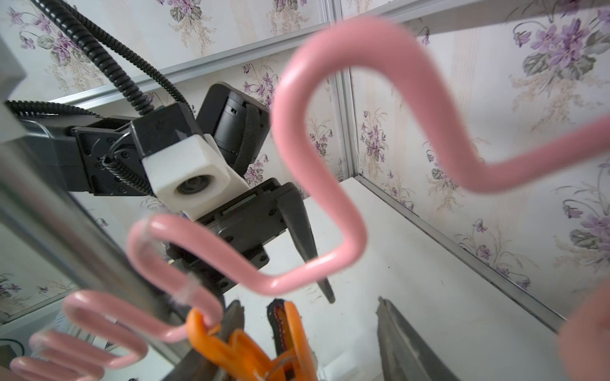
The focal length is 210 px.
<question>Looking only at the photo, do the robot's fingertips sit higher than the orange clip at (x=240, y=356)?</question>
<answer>yes</answer>
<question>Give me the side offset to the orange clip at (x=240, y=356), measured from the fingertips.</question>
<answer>0.9 inches left</answer>
